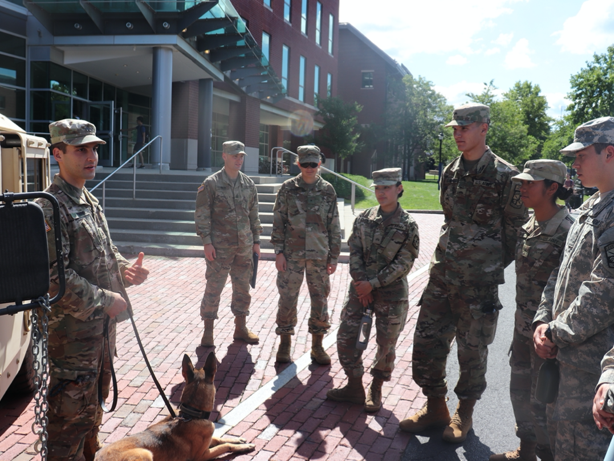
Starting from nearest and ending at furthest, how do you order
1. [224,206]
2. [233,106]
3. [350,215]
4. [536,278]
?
1. [536,278]
2. [224,206]
3. [350,215]
4. [233,106]

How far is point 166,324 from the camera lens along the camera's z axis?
22.0 ft

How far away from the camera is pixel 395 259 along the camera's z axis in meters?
4.48

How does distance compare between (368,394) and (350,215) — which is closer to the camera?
(368,394)

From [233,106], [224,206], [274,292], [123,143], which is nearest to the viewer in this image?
[224,206]

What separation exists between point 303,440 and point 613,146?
286 cm

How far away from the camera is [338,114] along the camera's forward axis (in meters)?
34.7

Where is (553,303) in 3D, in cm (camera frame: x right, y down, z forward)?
(142, 42, 309)

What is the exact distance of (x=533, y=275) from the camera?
3747mm

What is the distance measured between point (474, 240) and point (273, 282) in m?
5.67

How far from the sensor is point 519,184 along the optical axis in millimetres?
3914

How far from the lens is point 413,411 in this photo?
459cm

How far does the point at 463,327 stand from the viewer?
412 cm

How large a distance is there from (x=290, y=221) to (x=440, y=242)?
6.14 ft

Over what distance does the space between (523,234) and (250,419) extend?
8.40ft

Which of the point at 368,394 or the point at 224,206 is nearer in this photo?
the point at 368,394

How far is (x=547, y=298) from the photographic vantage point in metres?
3.23

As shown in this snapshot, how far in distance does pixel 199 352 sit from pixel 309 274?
1.47 meters

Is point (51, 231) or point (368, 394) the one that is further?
point (368, 394)

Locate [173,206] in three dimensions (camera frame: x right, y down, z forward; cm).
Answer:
(-344, -61, 1371)

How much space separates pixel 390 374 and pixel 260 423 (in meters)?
1.17

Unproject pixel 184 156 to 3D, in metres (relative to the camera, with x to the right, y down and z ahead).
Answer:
(-5.14, -3.13, 22.36)

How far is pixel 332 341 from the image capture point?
21.0ft
